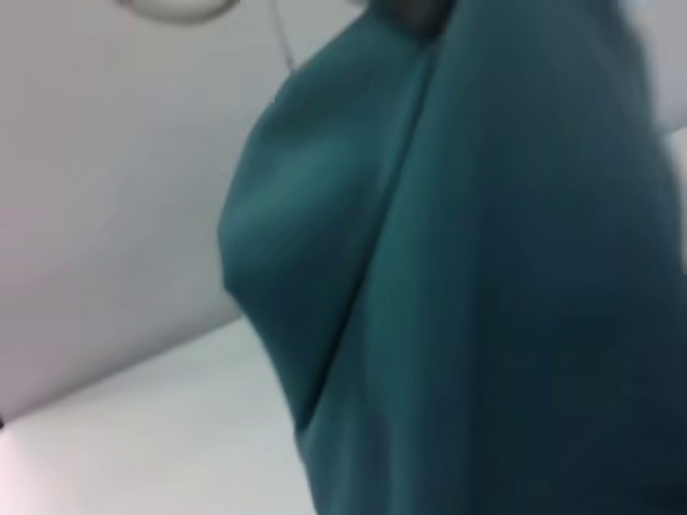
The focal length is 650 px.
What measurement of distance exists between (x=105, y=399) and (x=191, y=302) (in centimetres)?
16.1

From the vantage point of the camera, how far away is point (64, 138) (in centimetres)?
68.1

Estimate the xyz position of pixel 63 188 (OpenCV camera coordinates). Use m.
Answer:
(-0.301, -0.076, 0.691)

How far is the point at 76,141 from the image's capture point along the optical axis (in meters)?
0.684

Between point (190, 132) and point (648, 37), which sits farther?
point (648, 37)

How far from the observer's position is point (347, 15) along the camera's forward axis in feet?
2.385

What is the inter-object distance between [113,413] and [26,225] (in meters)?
0.238

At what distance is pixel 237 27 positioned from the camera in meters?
0.699

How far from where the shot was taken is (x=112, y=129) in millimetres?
690

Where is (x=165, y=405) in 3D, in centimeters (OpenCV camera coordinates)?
(-15.9, 12.5, 56.5)

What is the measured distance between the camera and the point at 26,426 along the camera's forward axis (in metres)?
0.627

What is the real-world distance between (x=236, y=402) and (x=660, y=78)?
68.1cm

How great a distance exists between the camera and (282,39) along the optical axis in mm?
714

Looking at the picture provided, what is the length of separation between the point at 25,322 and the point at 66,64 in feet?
0.905

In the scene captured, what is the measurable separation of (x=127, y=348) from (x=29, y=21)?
0.353m

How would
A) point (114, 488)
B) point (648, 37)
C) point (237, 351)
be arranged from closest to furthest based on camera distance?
point (114, 488)
point (237, 351)
point (648, 37)

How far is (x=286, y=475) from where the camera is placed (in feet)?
1.353

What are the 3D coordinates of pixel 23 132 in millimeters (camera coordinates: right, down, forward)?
(-333, -130, 669)

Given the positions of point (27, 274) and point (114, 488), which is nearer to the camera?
point (114, 488)

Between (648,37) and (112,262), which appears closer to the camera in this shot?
(112,262)

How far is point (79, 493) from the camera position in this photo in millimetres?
474

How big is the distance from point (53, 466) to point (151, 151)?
0.335 meters

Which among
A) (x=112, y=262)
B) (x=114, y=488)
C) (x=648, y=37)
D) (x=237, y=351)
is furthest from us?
(x=648, y=37)
